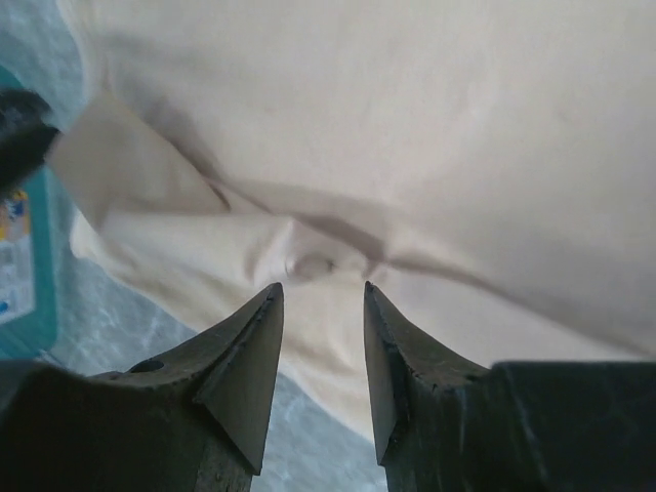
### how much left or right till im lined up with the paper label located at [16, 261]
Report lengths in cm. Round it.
Probably 28 cm to the left.

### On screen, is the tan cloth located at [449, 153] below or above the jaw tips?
The tan cloth located at [449, 153] appears above the jaw tips in the picture.

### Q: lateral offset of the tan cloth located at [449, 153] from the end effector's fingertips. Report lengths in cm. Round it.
For the tan cloth located at [449, 153]: 5 cm to the right.

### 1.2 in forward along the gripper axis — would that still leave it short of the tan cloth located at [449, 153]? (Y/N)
Y.

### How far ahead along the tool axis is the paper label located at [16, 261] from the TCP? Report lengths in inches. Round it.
Around 5 in forward.

